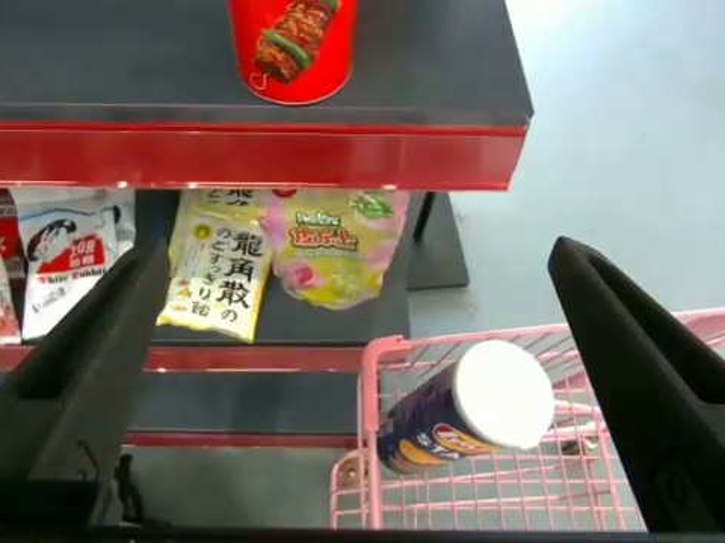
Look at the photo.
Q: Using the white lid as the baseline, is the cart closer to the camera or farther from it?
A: farther
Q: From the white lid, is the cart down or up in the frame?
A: down
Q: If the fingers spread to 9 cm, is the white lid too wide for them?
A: No
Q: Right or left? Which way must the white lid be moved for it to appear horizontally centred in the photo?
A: left
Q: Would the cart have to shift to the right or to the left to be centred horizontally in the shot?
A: left
